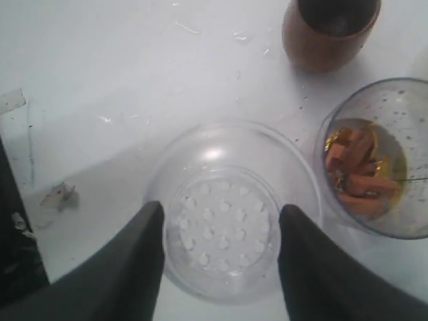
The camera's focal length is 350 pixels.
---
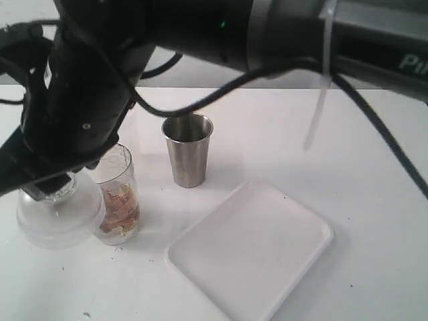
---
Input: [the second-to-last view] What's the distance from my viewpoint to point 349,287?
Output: about 7.3 cm
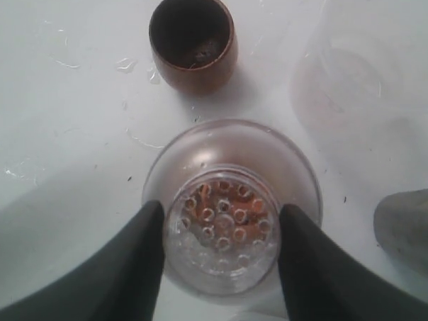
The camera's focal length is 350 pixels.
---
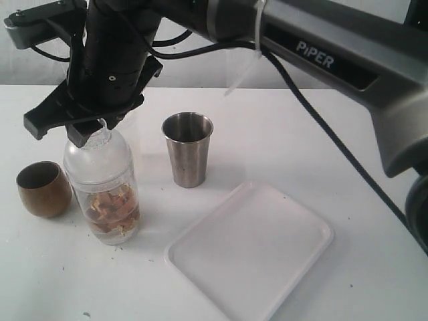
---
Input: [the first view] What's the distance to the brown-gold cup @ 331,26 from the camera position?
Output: about 31.4 cm
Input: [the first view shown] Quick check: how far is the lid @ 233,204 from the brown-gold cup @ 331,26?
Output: about 26.5 cm
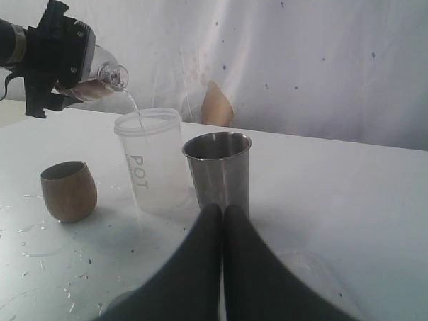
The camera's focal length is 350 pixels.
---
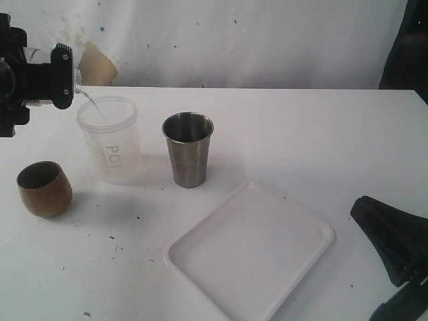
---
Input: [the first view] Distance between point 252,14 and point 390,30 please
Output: about 13.6 cm
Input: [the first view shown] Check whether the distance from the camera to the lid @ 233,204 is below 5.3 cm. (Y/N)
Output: N
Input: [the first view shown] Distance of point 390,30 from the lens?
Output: about 33.8 cm
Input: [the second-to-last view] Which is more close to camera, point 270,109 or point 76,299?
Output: point 76,299
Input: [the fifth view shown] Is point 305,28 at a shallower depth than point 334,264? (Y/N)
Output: N
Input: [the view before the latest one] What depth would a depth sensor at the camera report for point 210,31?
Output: about 87.1 cm
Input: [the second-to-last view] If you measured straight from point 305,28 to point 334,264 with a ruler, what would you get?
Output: about 54.1 cm
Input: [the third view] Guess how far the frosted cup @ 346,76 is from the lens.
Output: about 32.1 cm
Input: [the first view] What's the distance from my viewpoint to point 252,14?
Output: about 35.3 cm
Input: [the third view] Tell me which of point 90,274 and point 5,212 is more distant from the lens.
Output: point 5,212
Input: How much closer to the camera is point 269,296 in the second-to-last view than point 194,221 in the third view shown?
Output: 4.4 cm
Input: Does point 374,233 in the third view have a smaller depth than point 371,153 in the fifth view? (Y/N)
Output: Y
